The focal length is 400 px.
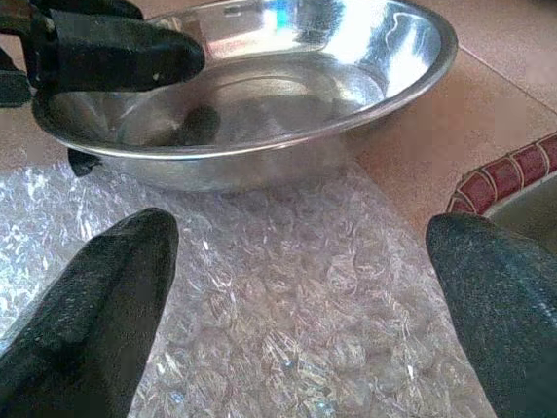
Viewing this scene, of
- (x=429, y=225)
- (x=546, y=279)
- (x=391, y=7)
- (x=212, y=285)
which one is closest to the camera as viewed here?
(x=546, y=279)

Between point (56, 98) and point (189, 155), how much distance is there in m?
0.08

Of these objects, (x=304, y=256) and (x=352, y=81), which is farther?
(x=352, y=81)

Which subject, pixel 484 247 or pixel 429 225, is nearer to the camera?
pixel 484 247

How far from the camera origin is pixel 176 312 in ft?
0.39

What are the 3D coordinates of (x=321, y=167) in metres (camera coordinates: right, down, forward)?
(0.013, -0.013, 0.121)

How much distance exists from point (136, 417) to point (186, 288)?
0.04 m

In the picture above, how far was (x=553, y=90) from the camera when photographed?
228 mm

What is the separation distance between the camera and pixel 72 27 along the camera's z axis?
0.420ft

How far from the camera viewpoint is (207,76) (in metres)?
0.22

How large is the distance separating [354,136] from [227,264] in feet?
0.19

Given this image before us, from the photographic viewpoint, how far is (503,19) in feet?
0.90

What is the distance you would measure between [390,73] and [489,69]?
0.330ft

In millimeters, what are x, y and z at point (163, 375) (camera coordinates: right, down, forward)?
(-32, 46, 107)

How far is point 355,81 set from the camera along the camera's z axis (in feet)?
0.64

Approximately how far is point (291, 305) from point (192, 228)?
0.04 metres

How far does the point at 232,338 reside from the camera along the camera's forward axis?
0.373 ft

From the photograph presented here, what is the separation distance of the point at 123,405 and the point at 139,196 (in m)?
0.09

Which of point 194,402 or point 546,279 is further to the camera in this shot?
point 194,402

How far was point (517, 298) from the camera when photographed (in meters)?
0.07

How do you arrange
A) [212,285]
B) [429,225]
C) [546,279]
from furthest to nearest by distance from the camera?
1. [212,285]
2. [429,225]
3. [546,279]

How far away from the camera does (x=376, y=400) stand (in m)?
0.10

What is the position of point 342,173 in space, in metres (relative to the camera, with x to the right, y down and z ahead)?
(0.025, -0.014, 0.155)
